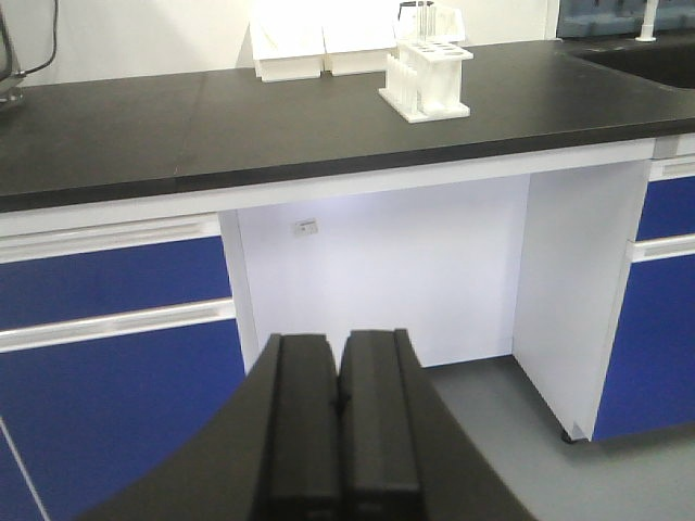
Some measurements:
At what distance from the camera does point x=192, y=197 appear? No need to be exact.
Around 73 centimetres
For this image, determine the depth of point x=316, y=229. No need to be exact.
Around 119 centimetres
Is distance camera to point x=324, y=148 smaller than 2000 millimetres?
Yes
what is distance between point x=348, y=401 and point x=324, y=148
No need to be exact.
Around 70 centimetres
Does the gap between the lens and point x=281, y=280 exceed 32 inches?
Yes
